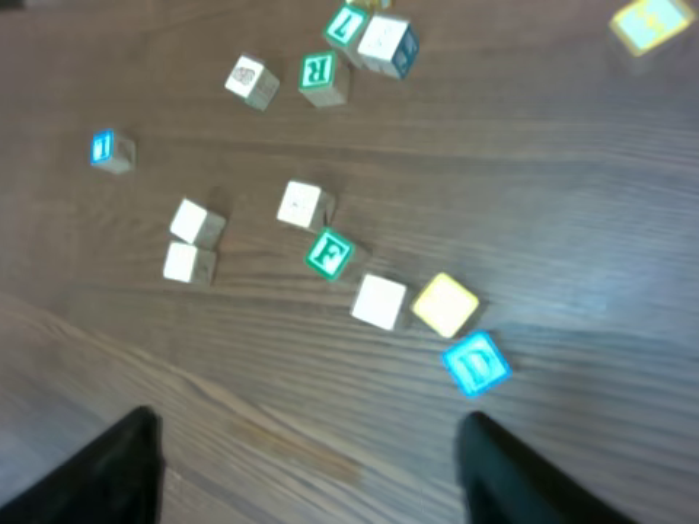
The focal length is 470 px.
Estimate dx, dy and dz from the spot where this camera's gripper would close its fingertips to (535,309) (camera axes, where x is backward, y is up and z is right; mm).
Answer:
(-208, 5, 122)

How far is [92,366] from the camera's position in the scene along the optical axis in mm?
453

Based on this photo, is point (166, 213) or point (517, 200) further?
point (166, 213)

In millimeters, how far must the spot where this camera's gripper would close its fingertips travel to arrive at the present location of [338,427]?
259

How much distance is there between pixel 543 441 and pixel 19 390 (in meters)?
0.520

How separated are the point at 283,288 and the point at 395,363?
4.30 inches

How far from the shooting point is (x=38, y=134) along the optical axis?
565mm

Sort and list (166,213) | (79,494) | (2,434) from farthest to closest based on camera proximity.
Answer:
(2,434)
(166,213)
(79,494)

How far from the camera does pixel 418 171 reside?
35.1 centimetres

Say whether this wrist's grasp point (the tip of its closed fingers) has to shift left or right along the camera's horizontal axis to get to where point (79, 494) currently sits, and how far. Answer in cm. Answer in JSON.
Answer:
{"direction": "left", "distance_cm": 3.1}

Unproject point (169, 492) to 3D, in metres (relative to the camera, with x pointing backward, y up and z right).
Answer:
(-0.389, -0.195, -0.152)

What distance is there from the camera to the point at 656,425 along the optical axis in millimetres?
267

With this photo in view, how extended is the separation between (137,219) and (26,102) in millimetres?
297

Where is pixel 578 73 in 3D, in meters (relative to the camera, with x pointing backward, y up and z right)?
(-0.318, 0.125, 0.151)

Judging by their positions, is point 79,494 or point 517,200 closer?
point 79,494

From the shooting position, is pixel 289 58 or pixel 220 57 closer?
pixel 289 58

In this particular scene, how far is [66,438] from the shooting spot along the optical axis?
450 millimetres

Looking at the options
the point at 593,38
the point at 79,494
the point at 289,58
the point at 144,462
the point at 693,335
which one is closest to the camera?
the point at 79,494

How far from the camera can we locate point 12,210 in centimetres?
55.9

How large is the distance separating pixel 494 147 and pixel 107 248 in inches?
15.16

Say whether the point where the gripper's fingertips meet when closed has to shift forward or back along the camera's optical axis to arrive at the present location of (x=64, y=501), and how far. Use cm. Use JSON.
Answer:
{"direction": "back", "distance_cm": 3.6}

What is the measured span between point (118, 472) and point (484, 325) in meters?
0.271

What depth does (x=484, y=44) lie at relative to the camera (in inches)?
13.72

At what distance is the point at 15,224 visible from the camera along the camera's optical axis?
21.67 inches

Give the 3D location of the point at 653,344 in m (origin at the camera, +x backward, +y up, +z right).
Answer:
(-0.275, -0.046, 0.171)

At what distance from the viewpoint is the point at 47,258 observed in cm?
51.3

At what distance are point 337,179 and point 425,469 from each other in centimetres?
22.0
